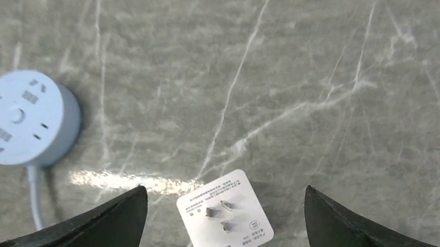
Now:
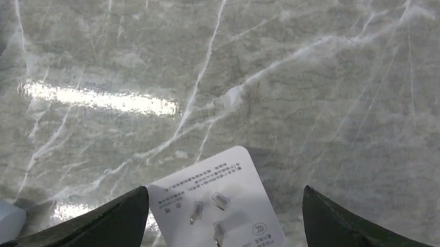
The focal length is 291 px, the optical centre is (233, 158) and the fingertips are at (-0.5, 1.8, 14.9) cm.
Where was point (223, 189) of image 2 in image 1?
[229, 198]
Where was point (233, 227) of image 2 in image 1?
[236, 224]
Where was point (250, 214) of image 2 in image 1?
[247, 215]
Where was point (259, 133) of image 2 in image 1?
[259, 171]
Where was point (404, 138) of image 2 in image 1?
[369, 170]
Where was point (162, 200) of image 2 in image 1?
[188, 207]
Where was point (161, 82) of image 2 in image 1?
[190, 139]
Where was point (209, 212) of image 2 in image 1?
[220, 214]
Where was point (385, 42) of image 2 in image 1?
[344, 104]
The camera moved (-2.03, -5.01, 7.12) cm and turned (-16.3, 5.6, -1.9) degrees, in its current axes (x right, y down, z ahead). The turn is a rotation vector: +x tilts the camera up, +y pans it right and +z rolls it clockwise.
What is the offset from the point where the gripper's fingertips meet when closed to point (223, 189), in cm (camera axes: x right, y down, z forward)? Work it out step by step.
Match in image 1: (229, 198)
Lens distortion: small
Corrected for the turn = (229, 198) rotated by (16.3, -5.6, 1.9) degrees = (200, 114)
Disparity in y = 114 − 189 = -75 px
Pixels from centre = 114 − 158 = -44 px
Depth = (focal length × move down − pixels from centre × move ahead) ÷ disparity = (291 × (-5.01) − (-44) × 7.12) ÷ (-75) = (-1457.91 − (-313.28)) ÷ (-75) = -1144.63 ÷ (-75) = 15.3 cm
Right of the camera = (x − centre x) × depth ÷ focal length = (223 − 233) × 15.3 ÷ 291 = -0.5 cm
Down from the camera = (y − centre y) × depth ÷ focal length = (189 − 158) × 15.3 ÷ 291 = 1.6 cm
Offset = (right, down, depth) − fingertips = (-0.5, 1.6, 15.3) − (-0.5, 1.8, 14.9) = (0.0, -0.2, 0.4) cm
If I closed now, would that point be between the fingertips? yes
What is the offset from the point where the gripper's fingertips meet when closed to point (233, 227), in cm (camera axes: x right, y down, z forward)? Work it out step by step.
Match in image 1: (236, 224)
Lens distortion: small
Corrected for the turn = (236, 224) rotated by (16.3, -5.6, 1.9) degrees = (207, 140)
Disparity in y = 140 − 227 = -87 px
Pixels from centre = 140 − 158 = -18 px
Depth = (focal length × move down − pixels from centre × move ahead) ÷ disparity = (291 × (-5.01) − (-18) × 7.12) ÷ (-87) = (-1457.91 − (-128.16)) ÷ (-87) = -1329.75 ÷ (-87) = 15.3 cm
Right of the camera = (x − centre x) × depth ÷ focal length = (233 − 233) × 15.3 ÷ 291 = 0.0 cm
Down from the camera = (y − centre y) × depth ÷ focal length = (227 − 158) × 15.3 ÷ 291 = 3.6 cm
Offset = (right, down, depth) − fingertips = (0.0, 3.6, 15.3) − (-0.5, 1.8, 14.9) = (0.5, 1.8, 0.4) cm
If I closed now, would that point be between the fingertips? maybe
